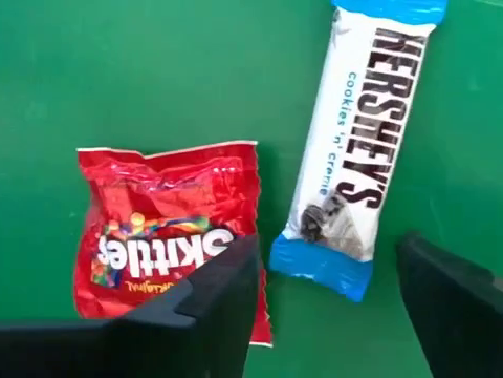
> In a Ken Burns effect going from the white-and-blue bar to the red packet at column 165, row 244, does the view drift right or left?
left
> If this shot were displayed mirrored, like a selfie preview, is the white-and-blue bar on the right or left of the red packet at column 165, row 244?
left
